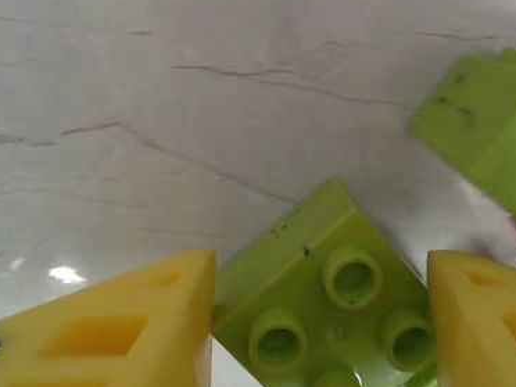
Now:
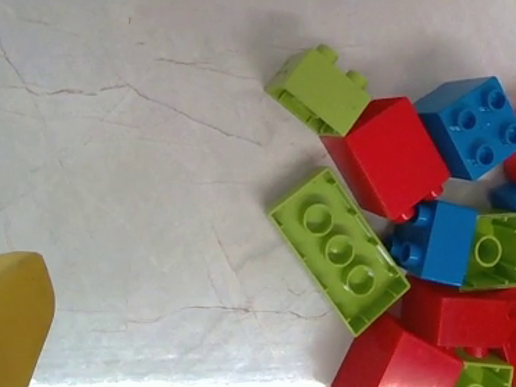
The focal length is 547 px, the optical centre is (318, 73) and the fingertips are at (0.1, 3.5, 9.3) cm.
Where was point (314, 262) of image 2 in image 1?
out of view
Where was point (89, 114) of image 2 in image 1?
[43, 185]
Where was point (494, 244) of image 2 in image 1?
out of view
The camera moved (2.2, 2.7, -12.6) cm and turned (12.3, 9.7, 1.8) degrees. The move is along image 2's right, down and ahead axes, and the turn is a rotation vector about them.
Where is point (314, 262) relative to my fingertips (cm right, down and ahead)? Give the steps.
Match in image 1: out of view, so can't triangulate
Depth ≈ 22.4 cm
Right of the camera = (x - centre x) × depth / focal length = (314 - 318) × 22.4 / 547 = -0.2 cm
Down from the camera = (y - centre y) × depth / focal length = (262 - 73) × 22.4 / 547 = 7.7 cm
Offset = (right, down, depth) - fingertips = (-0.2, 7.7, 22.4) - (0.1, 3.5, 9.3) = (-0.3, 4.2, 13.1) cm
Between the fingers? no
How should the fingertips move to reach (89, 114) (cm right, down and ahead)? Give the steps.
Match in image 1: (43, 185)
Lens distortion: small
Without the rotation = (43, 185) rotated by (-12.3, -9.7, -1.8) degrees = (-108, 349)
Disparity in y = 349 - 114 = 235 px
Pixels from centre = 349 - 73 = 276 px
Depth = (focal length × move down - pixels from centre × move ahead) / disparity = (547 × 2.7 - 276 × (-12.6)) / 235 = (1476.9 - (-3477.6)) / 235 = 4954.5 / 235 = 21.1 cm
Right of the camera = (x - centre x) × depth / focal length = (89 - 318) × 21.1 / 547 = -8.8 cm
Down from the camera = (y - centre y) × depth / focal length = (114 - 73) × 21.1 / 547 = 1.6 cm
Offset = (right, down, depth) - fingertips = (-8.8, 1.6, 21.1) - (0.1, 3.5, 9.3) = (-8.9, -1.9, 11.8) cm
Between the fingers? no
